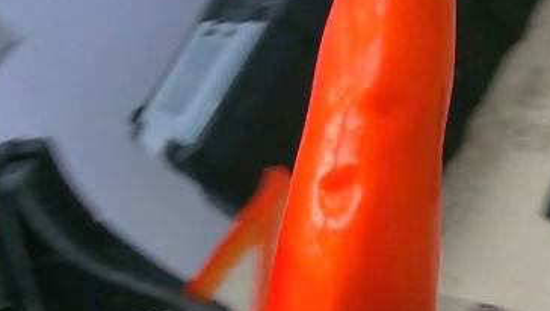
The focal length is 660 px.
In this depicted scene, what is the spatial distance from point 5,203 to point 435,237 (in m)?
0.196

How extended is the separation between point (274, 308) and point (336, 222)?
2.0cm

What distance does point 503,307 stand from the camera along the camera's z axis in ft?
1.445

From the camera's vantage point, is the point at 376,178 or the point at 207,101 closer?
the point at 376,178

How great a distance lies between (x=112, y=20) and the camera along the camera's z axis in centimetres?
72.7

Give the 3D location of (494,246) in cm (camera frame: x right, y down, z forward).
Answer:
(16.5, 6.8, 47.5)

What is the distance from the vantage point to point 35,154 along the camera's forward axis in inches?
11.04

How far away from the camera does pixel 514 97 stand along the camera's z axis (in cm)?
54.1

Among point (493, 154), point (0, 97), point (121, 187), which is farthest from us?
point (121, 187)

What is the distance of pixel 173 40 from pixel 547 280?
1.625 ft

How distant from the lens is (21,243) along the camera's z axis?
267mm

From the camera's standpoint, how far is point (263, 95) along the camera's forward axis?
0.474m

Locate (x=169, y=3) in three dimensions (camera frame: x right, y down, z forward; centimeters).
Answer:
(-11.3, -16.6, 75.5)

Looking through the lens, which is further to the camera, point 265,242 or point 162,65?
point 162,65

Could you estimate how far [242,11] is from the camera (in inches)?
20.92

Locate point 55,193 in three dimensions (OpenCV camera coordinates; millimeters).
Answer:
(-89, 16, 278)

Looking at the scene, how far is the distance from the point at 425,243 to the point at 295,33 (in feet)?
1.236

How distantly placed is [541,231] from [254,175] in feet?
0.688

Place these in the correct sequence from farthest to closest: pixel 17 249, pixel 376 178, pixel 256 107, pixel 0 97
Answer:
1. pixel 0 97
2. pixel 256 107
3. pixel 17 249
4. pixel 376 178

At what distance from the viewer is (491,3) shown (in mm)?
538

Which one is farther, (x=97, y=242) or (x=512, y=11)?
(x=512, y=11)

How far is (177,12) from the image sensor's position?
2.493ft
